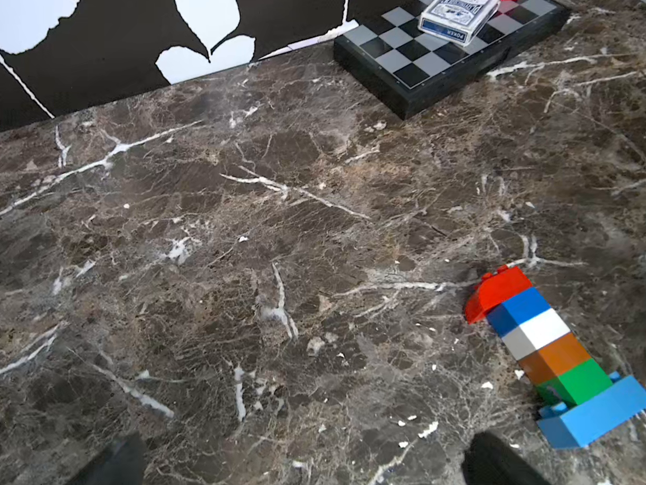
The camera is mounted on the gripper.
Q1. Which one is closer up, pixel (308, 305) or pixel (159, 478)?
A1. Pixel (159, 478)

Q2. I need to know: is pixel (565, 291) nearer the camera than pixel (320, 18) is?
A2. Yes

Q3. What's the camera's distance to pixel (175, 59)?
A3. 47.9 centimeters

Q4. Can you estimate how far pixel (159, 478) is from pixel (308, 305)?
A4. 16.6 centimeters

Q5. Camera-to-pixel (195, 127) range?
A5. 42.7 centimeters

Q6. depth of pixel (627, 195)
A6. 38.0 centimeters

